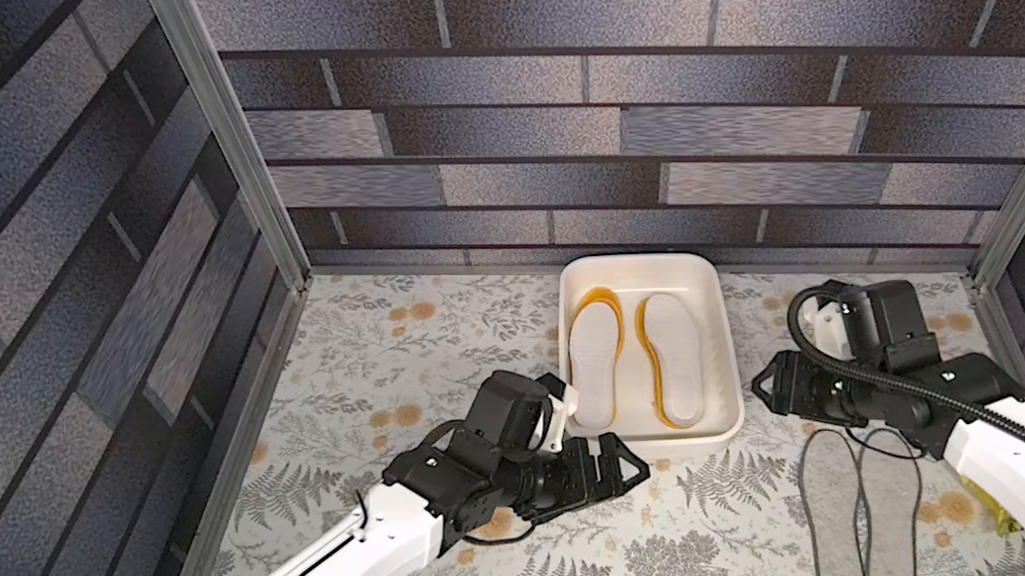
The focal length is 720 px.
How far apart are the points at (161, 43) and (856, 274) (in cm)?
107.7
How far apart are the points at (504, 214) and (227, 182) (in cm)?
41.4
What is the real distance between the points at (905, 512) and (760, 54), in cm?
64.8
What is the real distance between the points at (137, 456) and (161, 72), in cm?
47.8
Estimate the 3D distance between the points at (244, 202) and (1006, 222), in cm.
120.6
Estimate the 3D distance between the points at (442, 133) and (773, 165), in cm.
50.8
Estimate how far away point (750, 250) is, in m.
1.265
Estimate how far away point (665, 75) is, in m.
1.007
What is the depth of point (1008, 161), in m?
1.114
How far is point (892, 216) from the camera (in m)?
1.202
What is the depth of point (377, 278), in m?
1.217
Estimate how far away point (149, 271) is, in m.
0.877
